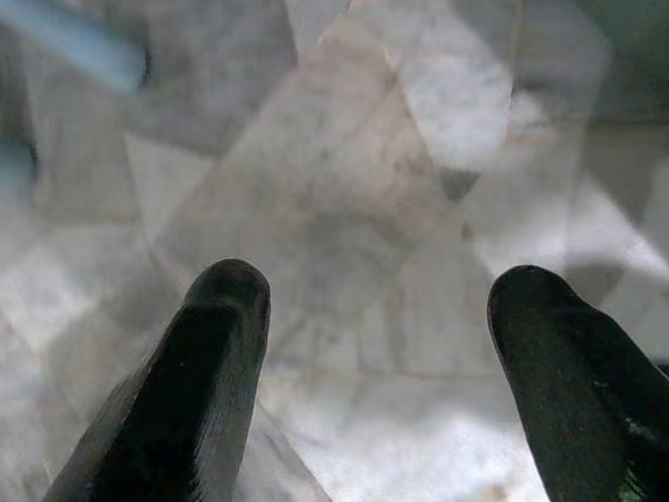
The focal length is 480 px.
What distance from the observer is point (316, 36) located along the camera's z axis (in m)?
0.676

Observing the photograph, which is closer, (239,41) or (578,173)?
(578,173)

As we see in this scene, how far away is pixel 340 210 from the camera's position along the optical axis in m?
0.659

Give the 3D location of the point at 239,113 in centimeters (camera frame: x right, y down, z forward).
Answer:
(-14.2, -20.8, 71.8)

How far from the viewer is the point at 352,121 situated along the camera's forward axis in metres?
0.658

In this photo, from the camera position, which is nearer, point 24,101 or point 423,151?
point 423,151

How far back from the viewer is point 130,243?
777 millimetres

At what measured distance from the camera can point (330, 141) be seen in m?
0.666

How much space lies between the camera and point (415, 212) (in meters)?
0.633

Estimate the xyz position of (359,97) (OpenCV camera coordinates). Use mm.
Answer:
(35, -214, 657)

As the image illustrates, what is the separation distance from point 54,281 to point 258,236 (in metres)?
0.394

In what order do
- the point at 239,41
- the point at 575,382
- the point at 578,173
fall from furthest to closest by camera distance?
the point at 239,41 → the point at 578,173 → the point at 575,382

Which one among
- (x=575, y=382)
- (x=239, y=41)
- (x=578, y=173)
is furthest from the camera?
(x=239, y=41)

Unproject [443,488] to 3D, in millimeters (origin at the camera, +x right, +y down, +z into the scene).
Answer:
(143, 311, 610)

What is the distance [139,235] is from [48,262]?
187 millimetres

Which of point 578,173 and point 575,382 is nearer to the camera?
point 575,382

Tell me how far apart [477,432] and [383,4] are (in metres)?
0.590

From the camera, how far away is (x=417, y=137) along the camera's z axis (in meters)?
0.635

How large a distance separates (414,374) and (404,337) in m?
0.050

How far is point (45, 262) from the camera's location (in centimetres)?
82.1

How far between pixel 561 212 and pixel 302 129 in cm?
36.8

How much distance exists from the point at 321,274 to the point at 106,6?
0.601 metres

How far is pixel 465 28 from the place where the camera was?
0.621 meters
